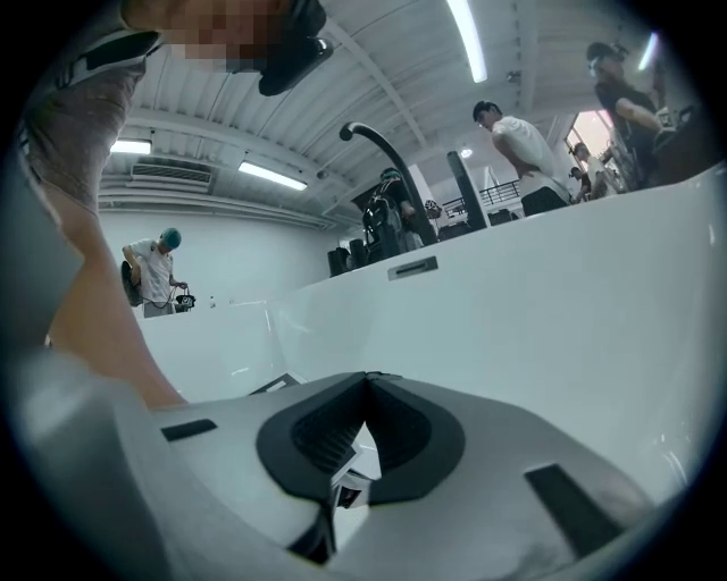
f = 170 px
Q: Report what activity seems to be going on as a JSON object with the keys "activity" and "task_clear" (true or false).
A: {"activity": "a gripper is being held at a white basin or tub while other people stand around the room", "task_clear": false}
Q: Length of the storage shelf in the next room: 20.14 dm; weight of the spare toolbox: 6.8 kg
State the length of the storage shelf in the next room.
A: 20.14 dm
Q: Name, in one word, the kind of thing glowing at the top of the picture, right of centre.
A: Light
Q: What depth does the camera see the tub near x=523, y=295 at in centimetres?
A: 21.9 cm.
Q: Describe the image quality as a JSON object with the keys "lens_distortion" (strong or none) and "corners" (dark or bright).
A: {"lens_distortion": "strong", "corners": "dark"}
